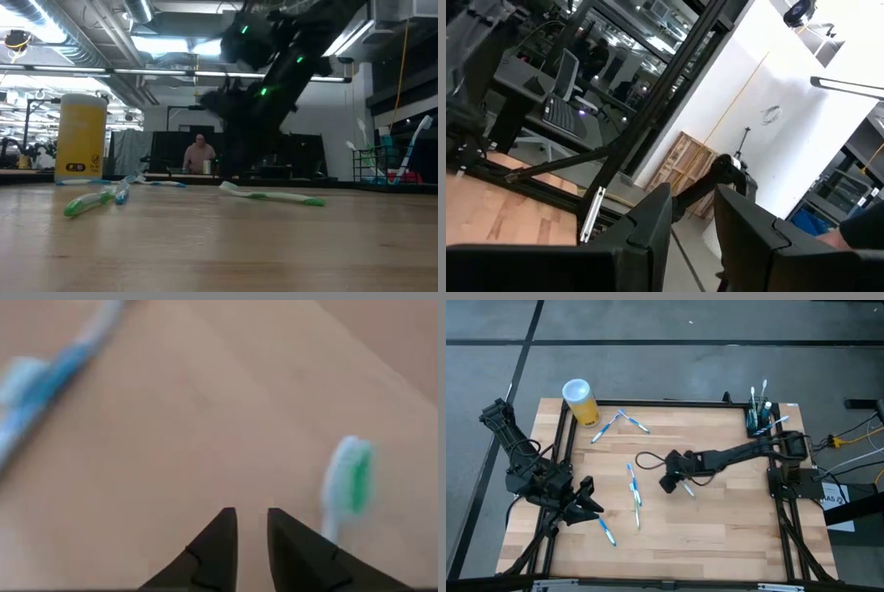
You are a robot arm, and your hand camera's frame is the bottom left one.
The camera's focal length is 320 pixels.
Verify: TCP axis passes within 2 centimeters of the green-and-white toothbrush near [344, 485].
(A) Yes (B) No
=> B
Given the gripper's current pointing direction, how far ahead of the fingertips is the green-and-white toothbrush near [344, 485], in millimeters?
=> 29 millimeters
